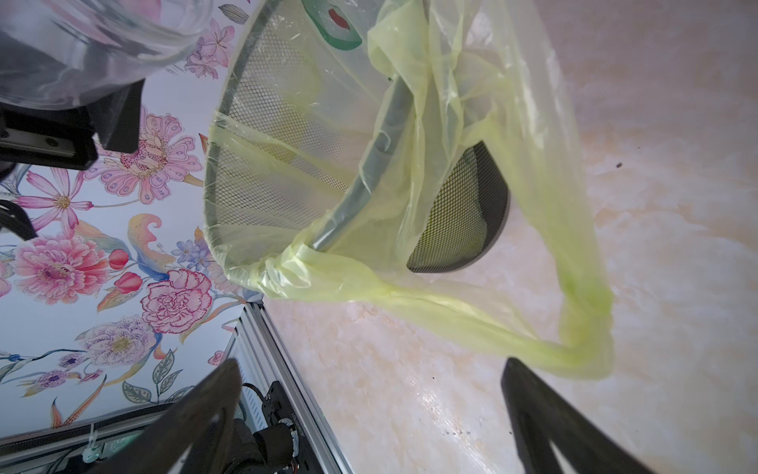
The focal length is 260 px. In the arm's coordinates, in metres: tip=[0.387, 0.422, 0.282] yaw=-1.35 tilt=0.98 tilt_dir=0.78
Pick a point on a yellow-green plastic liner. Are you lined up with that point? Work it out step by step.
Yellow-green plastic liner: at (451, 311)
Where the gripper would land if it went straight down: (522, 341)
Offset right in the image ~ 0.011 m (measured in the arm's xy plane; from this camera angle, the point appears left of the landing spot)
Offset up in the image ~ 0.023 m
Image right, in the arm's axes = (cos(yaw), sin(yaw)) = (cos(-1.35), sin(-1.35)) = (0.219, -0.976)
Image up, in the arm's axes = (-sin(yaw), cos(yaw)) = (0.976, 0.219)
Move = offset right * image right + offset up * image up = 0.011 * (0.219, -0.976) + 0.023 * (0.976, 0.219) = (0.025, -0.006) m
Target = tip + move = (0.387, 0.422) + (0.025, -0.006) = (0.412, 0.416) m
Distance to move = sqrt(0.025**2 + (-0.006)**2) = 0.026 m
Lined up (within 0.02 m)? 0.026 >= 0.02, so no
